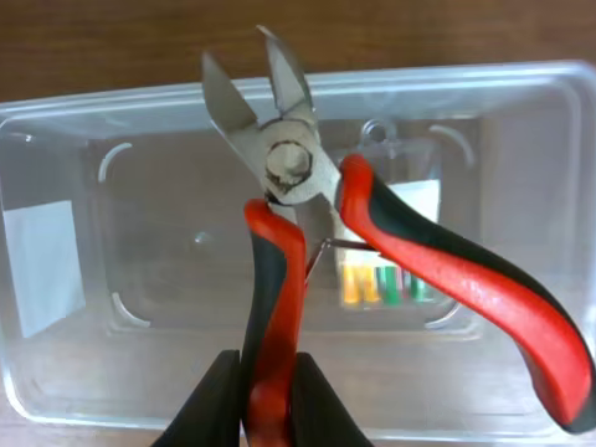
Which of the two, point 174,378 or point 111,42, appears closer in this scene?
point 111,42

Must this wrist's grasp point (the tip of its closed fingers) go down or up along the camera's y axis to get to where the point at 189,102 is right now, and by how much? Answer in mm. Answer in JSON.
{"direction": "up", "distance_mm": 95}

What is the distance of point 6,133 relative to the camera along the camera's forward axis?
0.216m

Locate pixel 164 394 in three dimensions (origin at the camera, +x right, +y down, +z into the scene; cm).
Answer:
(-11.3, 14.5, 33.2)

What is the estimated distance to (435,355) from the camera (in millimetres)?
316

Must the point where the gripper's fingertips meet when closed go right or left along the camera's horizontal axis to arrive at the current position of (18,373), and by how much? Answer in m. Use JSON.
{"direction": "left", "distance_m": 0.163}

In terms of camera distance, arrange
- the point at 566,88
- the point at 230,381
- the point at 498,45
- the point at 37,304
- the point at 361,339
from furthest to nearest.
the point at 361,339 > the point at 498,45 > the point at 37,304 > the point at 566,88 > the point at 230,381

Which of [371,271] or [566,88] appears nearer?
[566,88]

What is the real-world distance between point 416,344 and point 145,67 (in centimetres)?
29.0

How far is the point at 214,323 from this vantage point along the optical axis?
1.048 ft

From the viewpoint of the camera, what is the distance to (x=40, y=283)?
0.250 meters

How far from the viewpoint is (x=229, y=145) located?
295 millimetres

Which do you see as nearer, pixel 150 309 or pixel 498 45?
pixel 498 45

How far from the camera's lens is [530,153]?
0.944ft

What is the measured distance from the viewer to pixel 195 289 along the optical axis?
12.41 inches

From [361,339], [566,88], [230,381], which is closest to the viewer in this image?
[230,381]

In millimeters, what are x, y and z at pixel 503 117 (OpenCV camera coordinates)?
(138, -72, 285)

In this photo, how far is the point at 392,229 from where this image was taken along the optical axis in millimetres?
84

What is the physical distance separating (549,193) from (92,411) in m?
0.403

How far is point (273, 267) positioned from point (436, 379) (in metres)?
0.283

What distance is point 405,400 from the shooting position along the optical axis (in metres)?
0.323

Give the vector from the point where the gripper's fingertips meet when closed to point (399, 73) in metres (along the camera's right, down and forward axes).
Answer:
(0.055, -0.104, 0.096)

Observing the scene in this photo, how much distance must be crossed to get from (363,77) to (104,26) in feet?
0.688

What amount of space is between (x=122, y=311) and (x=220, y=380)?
283 millimetres

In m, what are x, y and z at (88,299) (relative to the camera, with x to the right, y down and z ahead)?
(-0.175, 0.064, 0.321)

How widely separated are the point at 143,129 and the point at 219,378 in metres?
0.262

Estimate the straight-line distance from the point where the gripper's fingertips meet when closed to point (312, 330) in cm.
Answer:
22.9
